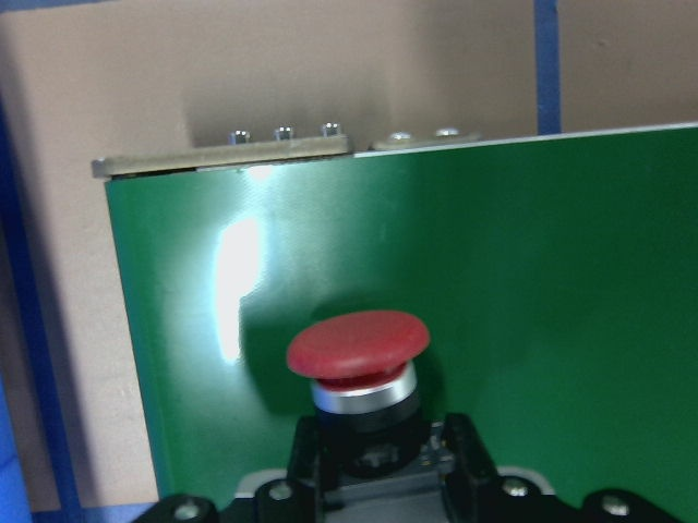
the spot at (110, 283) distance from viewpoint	9.1 inches
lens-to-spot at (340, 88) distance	8.5 inches
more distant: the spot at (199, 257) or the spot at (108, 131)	the spot at (108, 131)
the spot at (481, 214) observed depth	6.2 inches
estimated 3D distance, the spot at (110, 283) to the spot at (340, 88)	5.3 inches
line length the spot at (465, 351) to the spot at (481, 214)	1.8 inches
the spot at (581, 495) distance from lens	6.7 inches
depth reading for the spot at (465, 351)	6.4 inches
